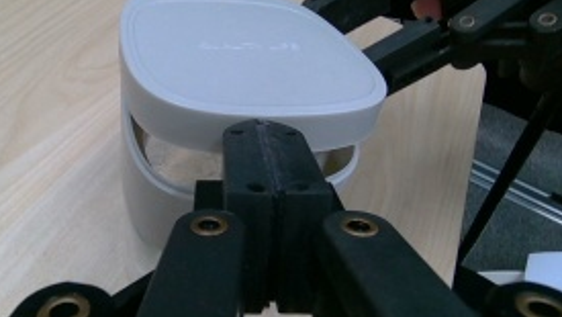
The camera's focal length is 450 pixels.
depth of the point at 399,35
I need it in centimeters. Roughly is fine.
17
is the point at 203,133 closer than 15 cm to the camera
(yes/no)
Yes
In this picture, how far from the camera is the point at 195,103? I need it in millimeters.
108
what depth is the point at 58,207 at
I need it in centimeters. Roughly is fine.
21
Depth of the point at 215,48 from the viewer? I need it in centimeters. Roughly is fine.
14
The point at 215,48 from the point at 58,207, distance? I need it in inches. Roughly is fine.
5
